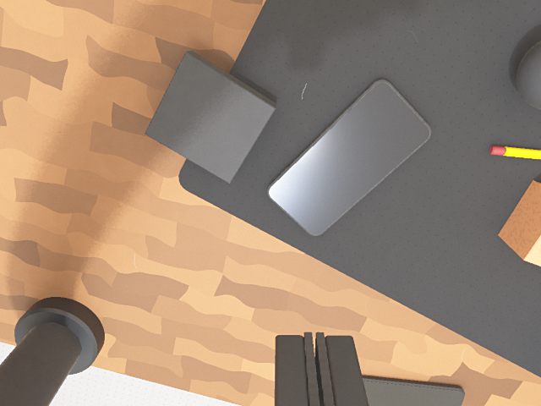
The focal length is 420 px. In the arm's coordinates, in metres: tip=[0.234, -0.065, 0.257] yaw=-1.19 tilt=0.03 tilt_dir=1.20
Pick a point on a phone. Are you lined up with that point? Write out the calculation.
Phone: at (349, 158)
Spot straight below the gripper: (297, 140)
Offset right in the image ~ 0.045 m
Offset up in the image ~ -0.014 m
Image right, in the arm's axes = (cos(yaw), sin(yaw)) = (cos(-1.19), sin(-1.19)) = (0.372, -0.928)
Image up, in the arm's axes = (-sin(yaw), cos(yaw)) = (0.928, 0.372)
Move = offset right * image right + offset up * image up = 0.045 * (0.372, -0.928) + (-0.014) * (0.928, 0.372) = (0.004, -0.047) m
Target = tip + move = (0.234, -0.065) + (0.004, -0.047) = (0.238, -0.112) m
Distance to move = sqrt(0.004**2 + (-0.047)**2) = 0.047 m
Lined up (within 0.02 m)? 0.047 >= 0.02, so no
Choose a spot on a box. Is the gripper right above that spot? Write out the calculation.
Box: at (210, 117)
Spot straight below the gripper: (297, 140)
Offset right in the image ~ -0.073 m
Offset up in the image ~ 0.025 m
Image right, in the arm's axes = (cos(yaw), sin(yaw)) = (cos(-1.19), sin(-1.19)) = (0.372, -0.928)
Image up, in the arm's axes = (-sin(yaw), cos(yaw)) = (0.928, 0.372)
Move = offset right * image right + offset up * image up = -0.073 * (0.372, -0.928) + 0.025 * (0.928, 0.372) = (-0.004, 0.077) m
Target = tip + move = (0.234, -0.065) + (-0.004, 0.077) = (0.230, 0.012) m
Distance to move = sqrt((-0.004)**2 + 0.077**2) = 0.077 m
Lined up (within 0.02 m)? 0.077 >= 0.02, so no
